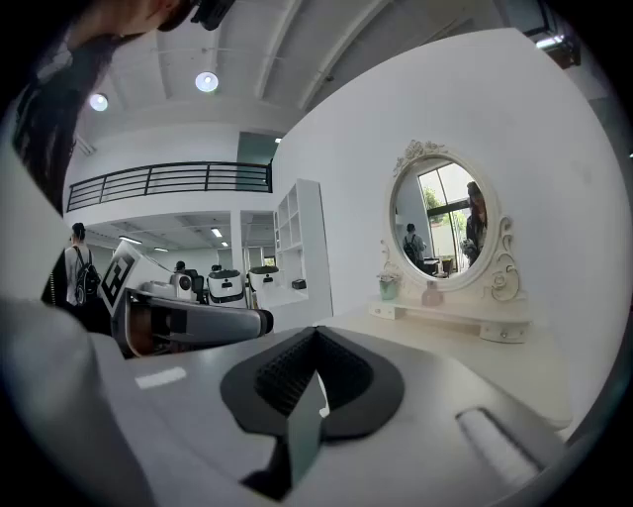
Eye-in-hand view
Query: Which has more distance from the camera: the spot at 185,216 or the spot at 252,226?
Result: the spot at 252,226
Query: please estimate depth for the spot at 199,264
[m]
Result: ~4.65 m
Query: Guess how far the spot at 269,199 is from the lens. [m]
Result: ~3.35 m
